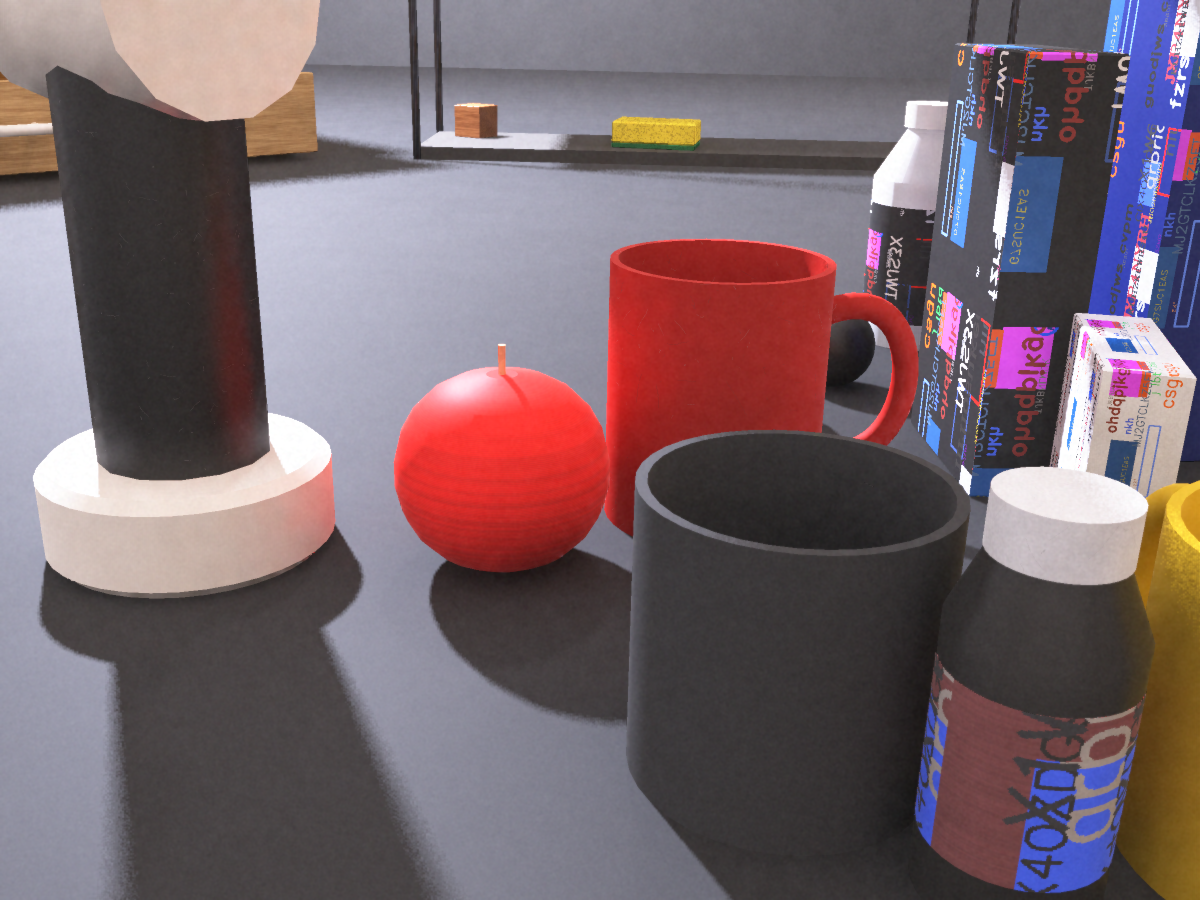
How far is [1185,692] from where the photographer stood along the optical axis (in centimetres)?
26.2

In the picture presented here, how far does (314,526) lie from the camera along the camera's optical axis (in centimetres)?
42.3

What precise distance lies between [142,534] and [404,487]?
0.275ft

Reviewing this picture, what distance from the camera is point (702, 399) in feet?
1.38

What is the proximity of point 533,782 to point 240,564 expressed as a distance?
0.14 meters

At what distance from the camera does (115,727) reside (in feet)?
1.08

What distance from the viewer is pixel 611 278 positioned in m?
0.44

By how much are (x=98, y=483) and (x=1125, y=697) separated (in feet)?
1.04

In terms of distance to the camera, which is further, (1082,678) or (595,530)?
(595,530)

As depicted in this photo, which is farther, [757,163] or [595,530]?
[757,163]

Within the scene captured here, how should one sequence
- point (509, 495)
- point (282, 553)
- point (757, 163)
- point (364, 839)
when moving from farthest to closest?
point (757, 163) → point (282, 553) → point (509, 495) → point (364, 839)

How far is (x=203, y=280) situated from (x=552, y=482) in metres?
0.13

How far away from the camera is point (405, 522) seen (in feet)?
1.51

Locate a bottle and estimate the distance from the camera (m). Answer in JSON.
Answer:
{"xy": [1035, 695], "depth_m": 0.238}

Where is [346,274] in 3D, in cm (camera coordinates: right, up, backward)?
(-18.1, 12.5, -86.5)

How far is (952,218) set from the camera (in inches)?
20.54

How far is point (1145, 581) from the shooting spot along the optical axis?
1.109ft

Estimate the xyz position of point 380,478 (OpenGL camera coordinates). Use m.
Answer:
(-0.091, -0.012, -0.502)
